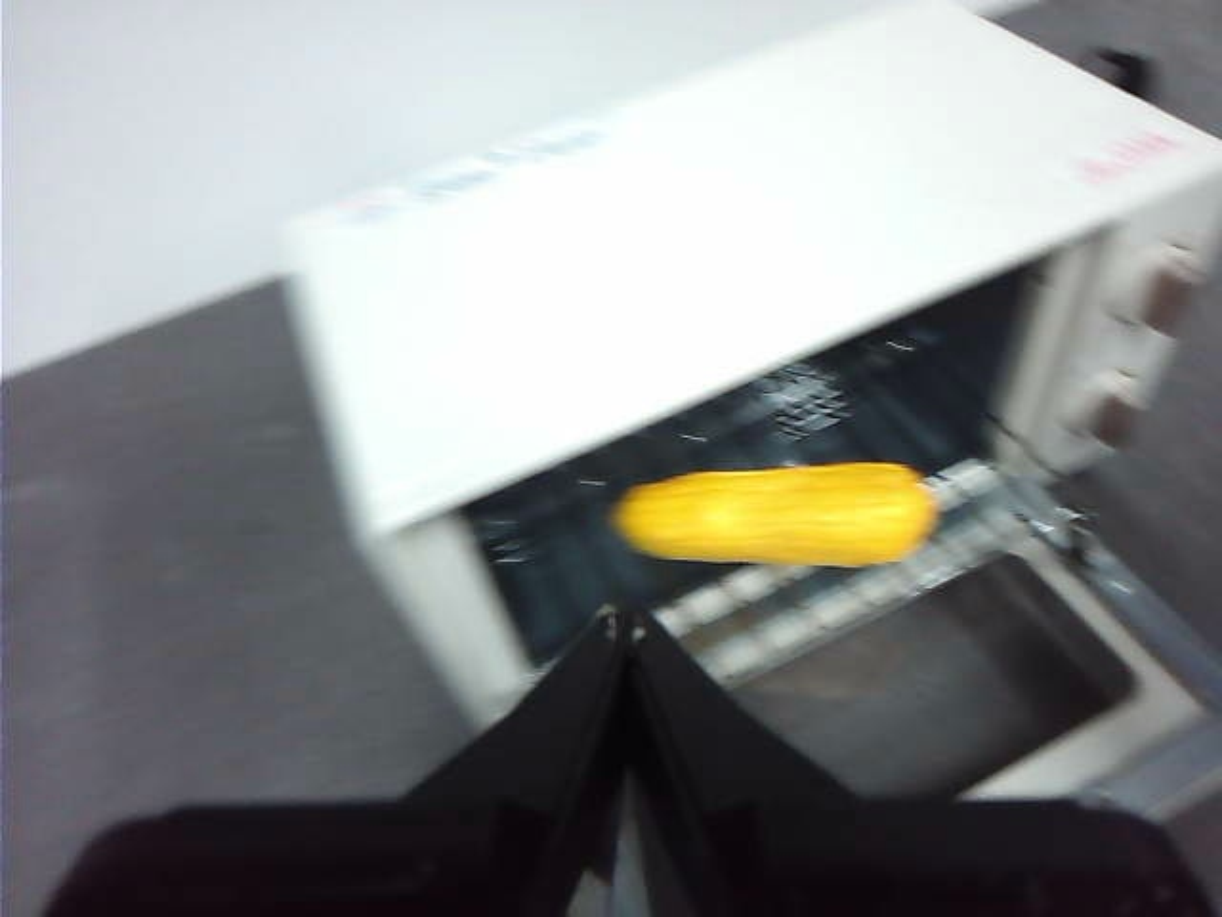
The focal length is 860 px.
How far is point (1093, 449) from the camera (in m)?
0.460
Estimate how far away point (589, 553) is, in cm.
46.6
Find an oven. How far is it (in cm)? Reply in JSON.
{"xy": [863, 243], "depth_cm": 32.9}
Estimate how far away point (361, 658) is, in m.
0.487
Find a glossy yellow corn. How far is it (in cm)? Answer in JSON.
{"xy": [854, 514], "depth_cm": 34.5}
